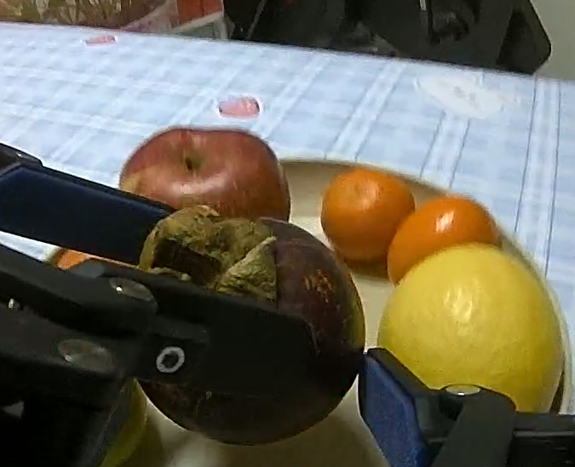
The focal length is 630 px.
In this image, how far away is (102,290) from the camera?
8.5 cm

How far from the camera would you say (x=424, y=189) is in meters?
0.245

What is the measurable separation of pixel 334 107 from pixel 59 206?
0.232 m

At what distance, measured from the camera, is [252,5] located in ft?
4.142

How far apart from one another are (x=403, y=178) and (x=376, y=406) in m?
0.139

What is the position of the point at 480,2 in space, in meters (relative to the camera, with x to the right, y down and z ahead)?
(0.301, -0.349, 0.905)

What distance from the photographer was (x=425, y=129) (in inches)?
13.08

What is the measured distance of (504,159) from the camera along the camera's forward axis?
305 millimetres

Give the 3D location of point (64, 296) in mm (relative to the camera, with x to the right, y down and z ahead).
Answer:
(-29, 8, 81)

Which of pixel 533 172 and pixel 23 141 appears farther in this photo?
pixel 23 141

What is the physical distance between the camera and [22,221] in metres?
0.146

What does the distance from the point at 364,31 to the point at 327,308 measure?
114.7 centimetres

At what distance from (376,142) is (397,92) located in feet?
0.186

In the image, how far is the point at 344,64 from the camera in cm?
40.2

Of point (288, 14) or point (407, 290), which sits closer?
point (407, 290)

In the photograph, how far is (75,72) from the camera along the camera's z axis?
0.422 metres

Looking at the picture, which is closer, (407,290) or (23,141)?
(407,290)
